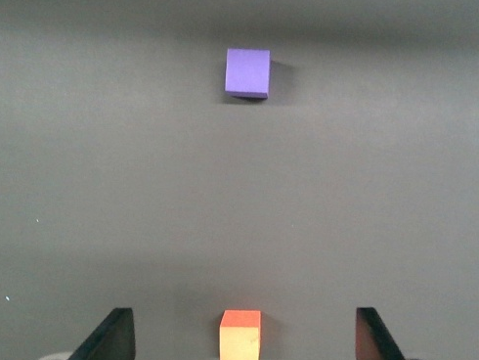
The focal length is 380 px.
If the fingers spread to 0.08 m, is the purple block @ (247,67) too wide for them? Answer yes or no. no
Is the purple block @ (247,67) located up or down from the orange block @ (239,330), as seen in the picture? up
